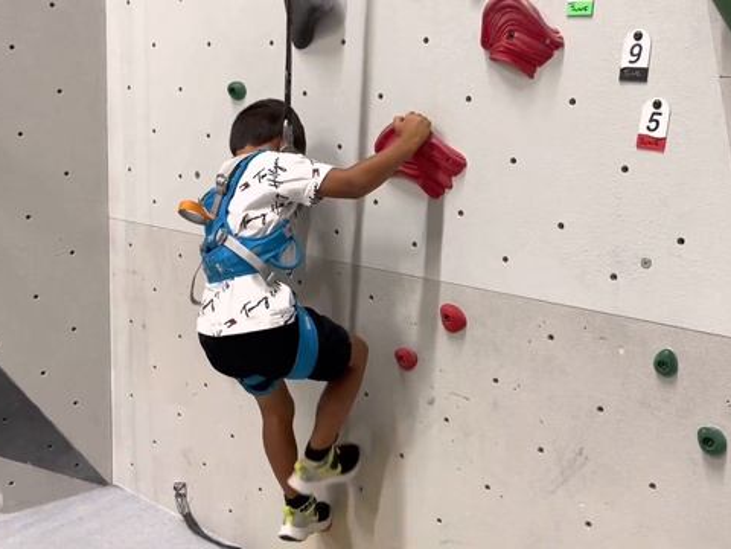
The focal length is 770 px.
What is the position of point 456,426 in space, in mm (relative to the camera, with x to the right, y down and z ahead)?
(161, 269, 1362)

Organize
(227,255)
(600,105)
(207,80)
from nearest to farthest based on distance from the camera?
(600,105) → (227,255) → (207,80)

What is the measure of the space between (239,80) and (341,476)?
0.82 meters

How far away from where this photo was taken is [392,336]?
1.44 metres

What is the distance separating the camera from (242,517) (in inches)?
70.1

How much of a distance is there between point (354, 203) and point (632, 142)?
0.55 metres

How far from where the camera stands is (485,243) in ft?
4.19

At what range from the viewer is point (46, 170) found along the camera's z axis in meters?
1.85

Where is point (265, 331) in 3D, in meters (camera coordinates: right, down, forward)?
(-0.17, 0.10, 1.32)

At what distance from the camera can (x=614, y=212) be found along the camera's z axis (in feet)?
3.70

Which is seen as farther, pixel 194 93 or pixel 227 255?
pixel 194 93

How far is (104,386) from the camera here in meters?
2.04

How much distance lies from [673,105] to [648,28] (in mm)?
115

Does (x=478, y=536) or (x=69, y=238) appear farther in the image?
(x=69, y=238)

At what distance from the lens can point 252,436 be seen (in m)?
1.72

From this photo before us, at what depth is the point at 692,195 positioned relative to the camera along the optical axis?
105 cm

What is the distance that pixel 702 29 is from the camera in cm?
101

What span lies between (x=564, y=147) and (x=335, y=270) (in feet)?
1.76

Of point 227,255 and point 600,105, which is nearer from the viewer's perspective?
point 600,105

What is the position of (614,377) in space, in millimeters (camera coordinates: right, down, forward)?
(382, 158, 1168)

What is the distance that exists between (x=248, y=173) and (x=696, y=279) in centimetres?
74

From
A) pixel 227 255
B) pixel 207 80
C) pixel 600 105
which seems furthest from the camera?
pixel 207 80

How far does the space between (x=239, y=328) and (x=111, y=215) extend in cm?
79
